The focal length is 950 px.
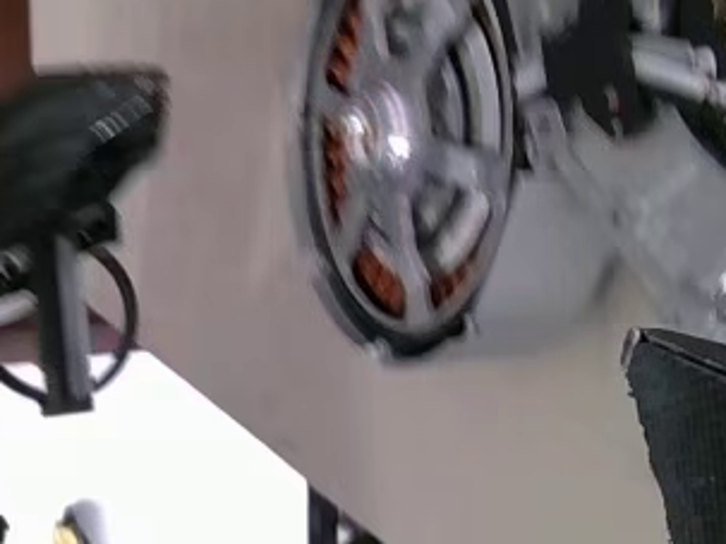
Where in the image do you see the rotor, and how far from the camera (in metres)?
(413,123), 0.185 metres

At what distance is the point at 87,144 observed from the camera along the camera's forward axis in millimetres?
195

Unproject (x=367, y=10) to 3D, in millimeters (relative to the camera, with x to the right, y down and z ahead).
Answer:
(0, -53, 195)

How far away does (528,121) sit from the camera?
156mm

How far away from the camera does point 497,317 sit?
0.172m

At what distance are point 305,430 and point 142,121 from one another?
0.411 ft

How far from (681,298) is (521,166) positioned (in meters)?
0.033

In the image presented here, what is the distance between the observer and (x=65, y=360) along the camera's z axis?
238mm

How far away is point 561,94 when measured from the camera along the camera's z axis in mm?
148

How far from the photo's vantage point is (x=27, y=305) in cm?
24.9

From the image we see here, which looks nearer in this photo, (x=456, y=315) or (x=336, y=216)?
(x=456, y=315)

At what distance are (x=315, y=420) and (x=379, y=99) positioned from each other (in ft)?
0.392

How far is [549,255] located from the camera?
16.9 cm

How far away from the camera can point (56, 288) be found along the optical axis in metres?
0.235

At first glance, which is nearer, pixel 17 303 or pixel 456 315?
pixel 456 315

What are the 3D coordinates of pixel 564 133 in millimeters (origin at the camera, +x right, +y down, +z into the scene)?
(30, -21, 150)

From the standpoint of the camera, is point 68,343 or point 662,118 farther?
point 68,343

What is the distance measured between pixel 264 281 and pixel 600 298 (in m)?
0.143
